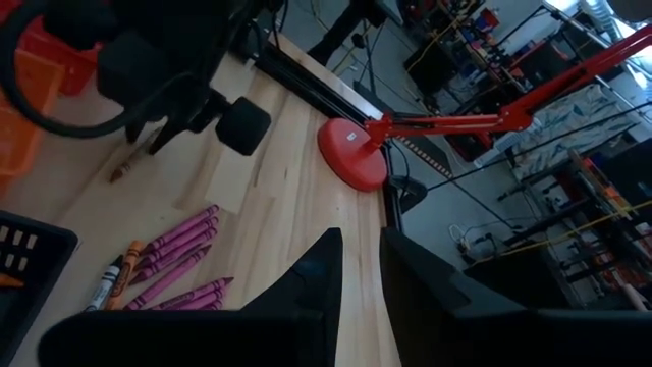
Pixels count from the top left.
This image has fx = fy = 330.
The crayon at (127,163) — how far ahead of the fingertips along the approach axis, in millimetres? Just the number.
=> 203
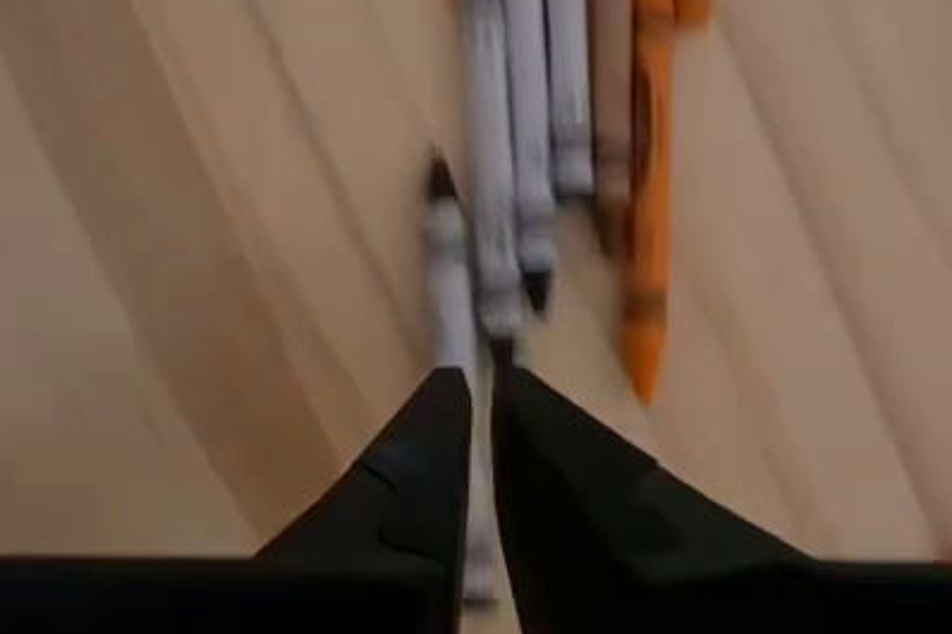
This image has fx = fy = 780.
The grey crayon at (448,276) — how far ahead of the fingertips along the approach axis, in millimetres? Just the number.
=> 55
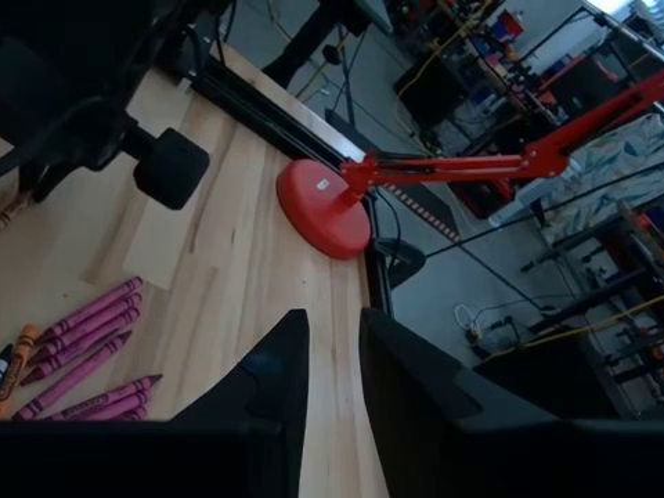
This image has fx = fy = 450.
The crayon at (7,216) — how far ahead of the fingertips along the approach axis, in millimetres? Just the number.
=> 198
